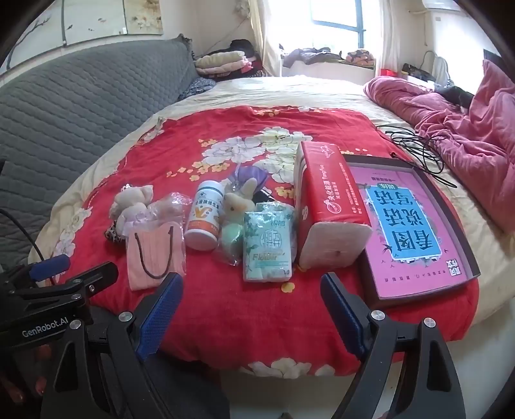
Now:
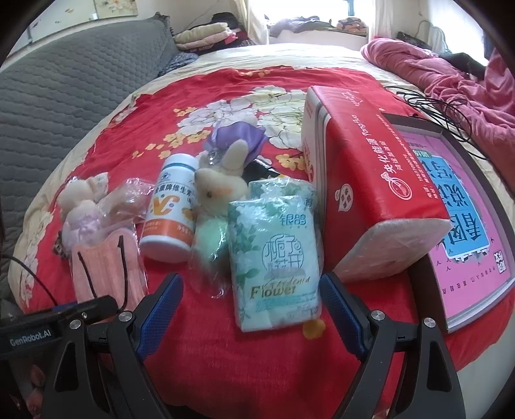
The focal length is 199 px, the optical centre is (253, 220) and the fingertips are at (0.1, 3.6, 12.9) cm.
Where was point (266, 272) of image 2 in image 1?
[261, 247]
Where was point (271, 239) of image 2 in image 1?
[265, 231]
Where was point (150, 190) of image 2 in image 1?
[190, 202]
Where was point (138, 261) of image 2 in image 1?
[181, 245]
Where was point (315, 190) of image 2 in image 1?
[295, 210]
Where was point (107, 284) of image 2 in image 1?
[155, 258]
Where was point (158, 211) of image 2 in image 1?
[198, 215]
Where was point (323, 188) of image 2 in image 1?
[298, 209]
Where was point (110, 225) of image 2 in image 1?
[162, 219]
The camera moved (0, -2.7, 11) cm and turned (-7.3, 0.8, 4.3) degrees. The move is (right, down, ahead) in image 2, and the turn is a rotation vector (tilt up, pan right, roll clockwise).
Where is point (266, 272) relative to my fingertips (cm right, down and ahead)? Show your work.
Match in image 1: (261, 247)
Lens distortion: small
Corrected for the turn = (261, 247) rotated by (7.3, -0.8, -4.3) degrees = (259, 221)
Shift in y = 221 - 272 = -51 px
Pixels from centre = 221 - 220 = 1 px
Depth = (focal length × move down - pixels from centre × move ahead) / shift = (199 × (-2.7) - 1 × 11) / (-51) = (-537.3 - 11) / (-51) = -548.3 / (-51) = 10.8 cm
Right of the camera = (x - centre x) × depth / focal length = (266 - 253) × 10.8 / 199 = 0.7 cm
Down from the camera = (y - centre y) × depth / focal length = (272 - 220) × 10.8 / 199 = 2.8 cm
Offset = (right, down, depth) - fingertips = (0.7, 2.8, 10.8) - (0.1, 3.6, 12.9) = (0.6, -0.8, -2.1) cm
Would the fingertips close on that exact spot? maybe
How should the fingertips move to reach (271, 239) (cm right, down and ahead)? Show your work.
Match in image 1: (265, 231)
Lens distortion: small
Corrected for the turn = (265, 231) rotated by (7.3, -0.8, -4.3) degrees = (262, 205)
Shift in y = 205 - 239 = -34 px
Pixels from centre = 205 - 220 = -15 px
Depth = (focal length × move down - pixels from centre × move ahead) / shift = (199 × (-2.7) - (-15) × 11) / (-34) = (-537.3 - (-165)) / (-34) = -372.3 / (-34) = 11.0 cm
Right of the camera = (x - centre x) × depth / focal length = (271 - 253) × 11.0 / 199 = 1.0 cm
Down from the camera = (y - centre y) × depth / focal length = (239 - 220) × 11.0 / 199 = 1.1 cm
Offset = (right, down, depth) - fingertips = (1.0, 1.1, 11.0) - (0.1, 3.6, 12.9) = (0.9, -2.5, -1.9) cm
Would the fingertips close on that exact spot? no
